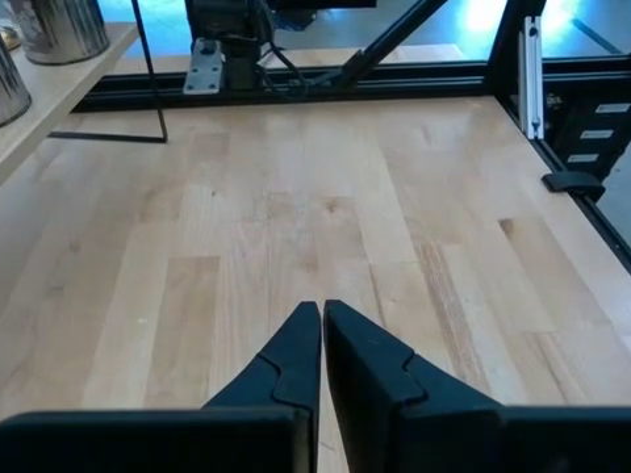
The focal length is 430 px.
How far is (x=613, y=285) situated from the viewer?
0.40m

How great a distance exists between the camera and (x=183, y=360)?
12.82 inches

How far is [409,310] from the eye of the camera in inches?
14.52

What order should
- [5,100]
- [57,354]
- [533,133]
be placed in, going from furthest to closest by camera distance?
[533,133], [57,354], [5,100]

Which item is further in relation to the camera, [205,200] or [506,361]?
[205,200]

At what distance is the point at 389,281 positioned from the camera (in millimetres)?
390

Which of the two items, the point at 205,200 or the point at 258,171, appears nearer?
the point at 205,200

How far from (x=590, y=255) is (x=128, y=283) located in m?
0.43

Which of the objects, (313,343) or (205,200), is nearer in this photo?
(313,343)

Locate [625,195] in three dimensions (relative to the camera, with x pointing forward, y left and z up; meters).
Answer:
(1.801, -1.227, 0.164)

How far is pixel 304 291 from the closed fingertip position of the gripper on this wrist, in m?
0.27

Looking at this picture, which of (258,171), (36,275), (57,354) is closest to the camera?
(57,354)

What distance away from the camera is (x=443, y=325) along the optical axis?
36.0 centimetres

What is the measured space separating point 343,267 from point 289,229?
0.233 feet

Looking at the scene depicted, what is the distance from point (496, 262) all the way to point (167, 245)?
31.4 cm

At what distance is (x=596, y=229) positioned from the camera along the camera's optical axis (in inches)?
17.58

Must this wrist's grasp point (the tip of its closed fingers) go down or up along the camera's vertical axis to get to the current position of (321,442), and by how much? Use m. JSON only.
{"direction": "down", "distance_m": 0.120}

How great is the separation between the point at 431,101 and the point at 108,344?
0.52 m

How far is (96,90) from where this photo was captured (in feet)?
1.93

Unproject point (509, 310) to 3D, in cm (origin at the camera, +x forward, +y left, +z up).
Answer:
(37.3, -16.2, -6.3)

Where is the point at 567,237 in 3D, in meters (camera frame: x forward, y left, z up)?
(0.436, -0.244, -0.001)

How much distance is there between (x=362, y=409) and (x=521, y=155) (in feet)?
1.74

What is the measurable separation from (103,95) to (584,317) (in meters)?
0.63

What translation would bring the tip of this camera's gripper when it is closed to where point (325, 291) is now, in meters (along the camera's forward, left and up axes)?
(0.270, -0.008, -0.028)

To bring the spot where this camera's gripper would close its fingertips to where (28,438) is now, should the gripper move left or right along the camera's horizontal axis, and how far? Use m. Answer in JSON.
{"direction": "left", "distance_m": 0.024}

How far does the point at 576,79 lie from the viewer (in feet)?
2.07

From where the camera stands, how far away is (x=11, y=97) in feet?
0.95
